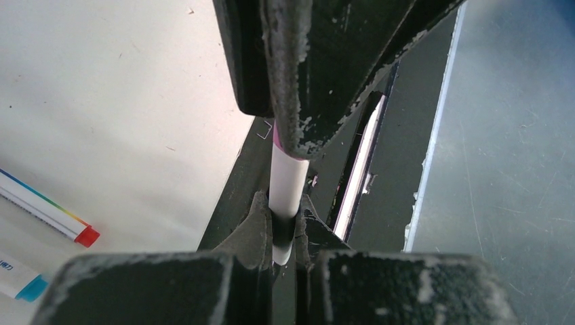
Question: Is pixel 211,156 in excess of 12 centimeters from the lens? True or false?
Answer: True.

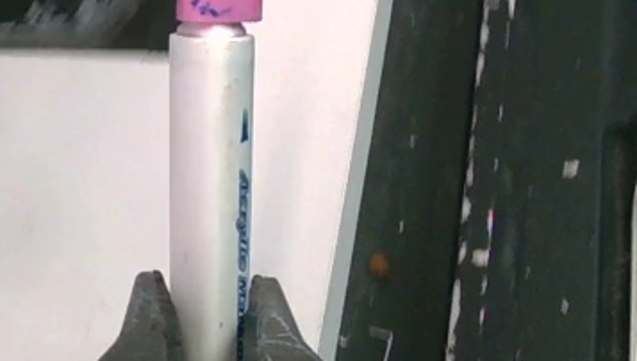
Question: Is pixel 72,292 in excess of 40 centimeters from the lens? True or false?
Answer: False.

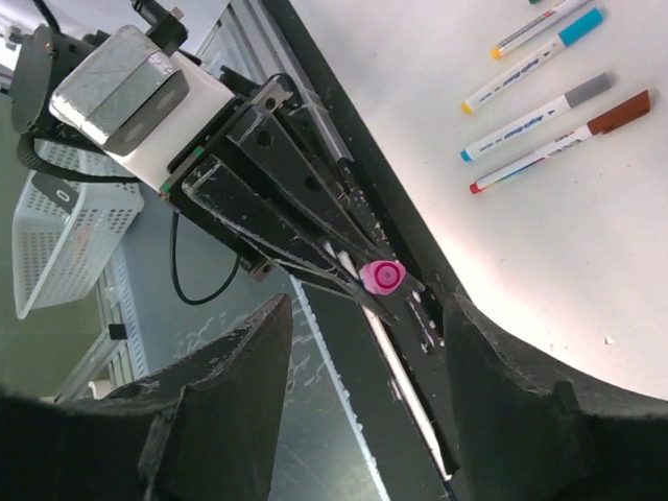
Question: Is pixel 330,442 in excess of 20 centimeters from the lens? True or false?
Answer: True.

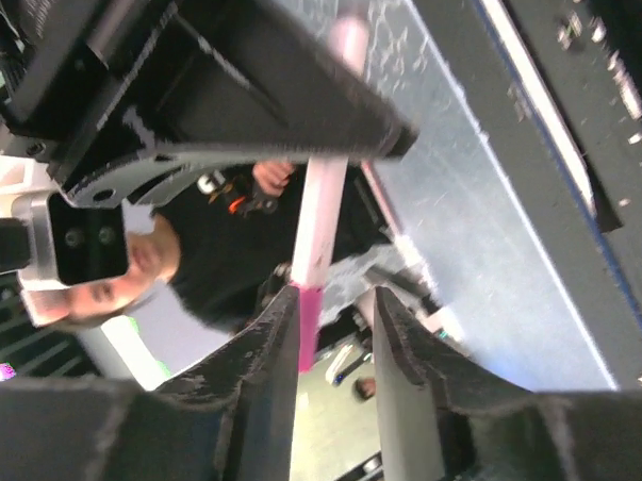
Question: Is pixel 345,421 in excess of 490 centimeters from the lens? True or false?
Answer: False.

